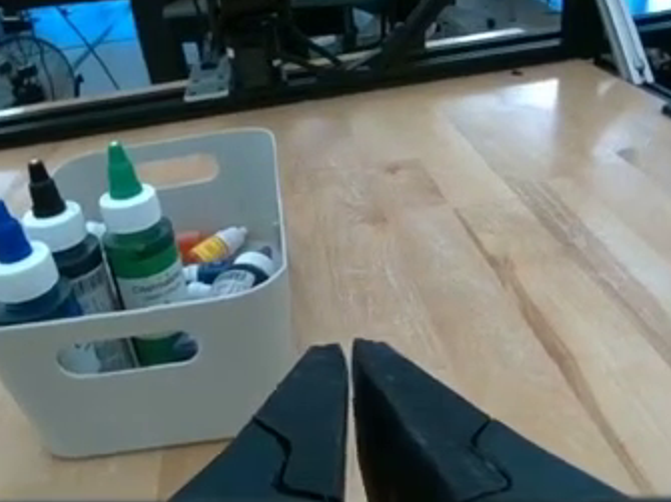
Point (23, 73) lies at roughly 125 in from the camera.
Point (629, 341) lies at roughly 13 in from the camera.
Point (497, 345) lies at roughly 13 in from the camera.
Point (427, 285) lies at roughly 15 in from the camera.
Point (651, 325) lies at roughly 13 in from the camera.
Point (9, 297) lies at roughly 10 in from the camera.
